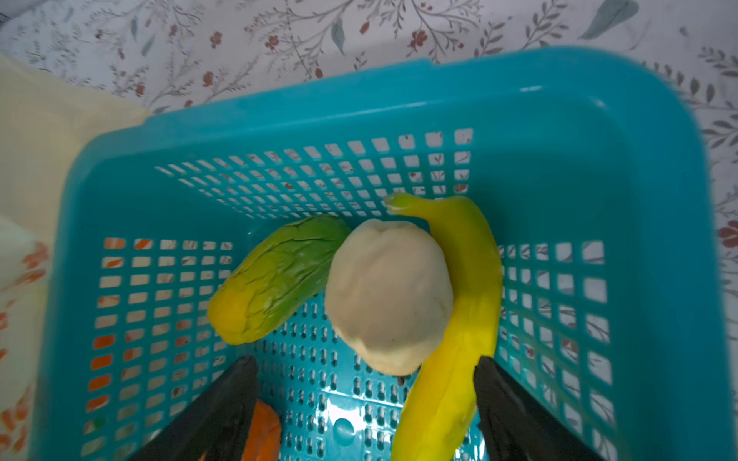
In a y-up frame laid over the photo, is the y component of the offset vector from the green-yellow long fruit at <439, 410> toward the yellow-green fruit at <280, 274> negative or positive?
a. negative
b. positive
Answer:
b.
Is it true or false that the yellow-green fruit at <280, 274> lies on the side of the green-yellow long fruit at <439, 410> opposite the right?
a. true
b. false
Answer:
a.
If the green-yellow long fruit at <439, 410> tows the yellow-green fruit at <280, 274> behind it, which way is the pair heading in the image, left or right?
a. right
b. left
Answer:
a.
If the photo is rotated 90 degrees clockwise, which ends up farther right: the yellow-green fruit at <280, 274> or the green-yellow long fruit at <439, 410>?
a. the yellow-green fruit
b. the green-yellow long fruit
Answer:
a.
